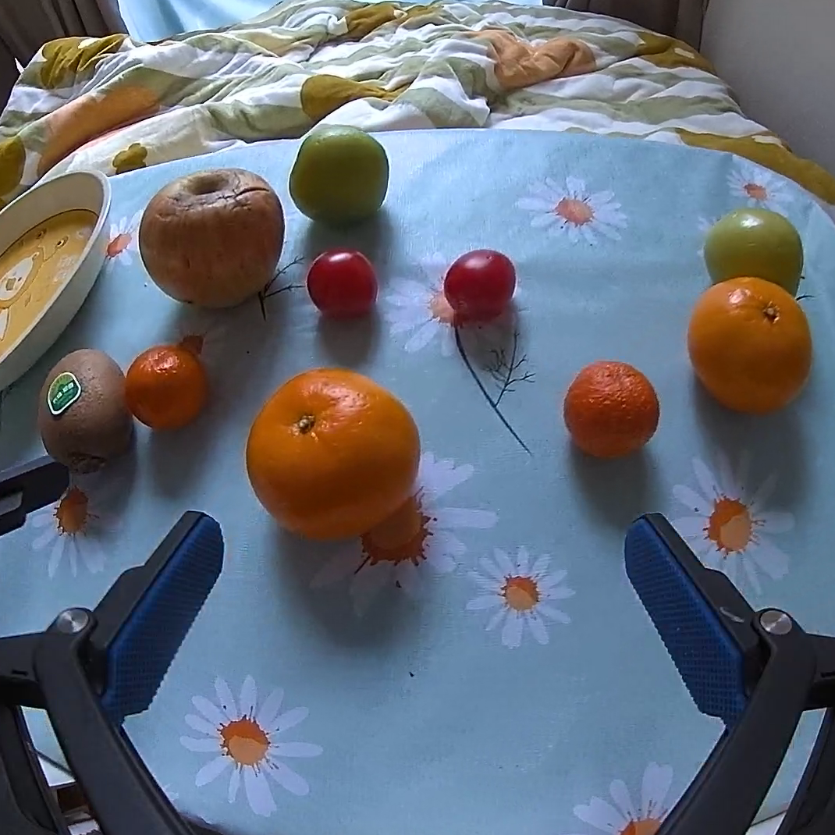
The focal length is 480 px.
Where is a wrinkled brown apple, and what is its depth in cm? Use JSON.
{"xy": [213, 229], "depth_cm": 17.9}
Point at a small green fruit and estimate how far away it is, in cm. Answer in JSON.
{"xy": [751, 243], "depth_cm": 17.7}
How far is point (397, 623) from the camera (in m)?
0.152
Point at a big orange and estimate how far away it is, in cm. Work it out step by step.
Position in the image: (334, 443)
Endpoints: (272, 514), (392, 394)
Size in the image = √((392 - 272)² + (514 - 394)²) = 170 px
Actual size ≈ 5.4 cm
Depth = focal length · actual size / size in the image = 480 · 5.4 / 170 = 15.2 cm
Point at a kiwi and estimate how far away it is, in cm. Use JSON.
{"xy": [91, 429], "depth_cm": 16.6}
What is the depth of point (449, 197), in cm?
25.8
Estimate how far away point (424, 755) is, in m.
0.127
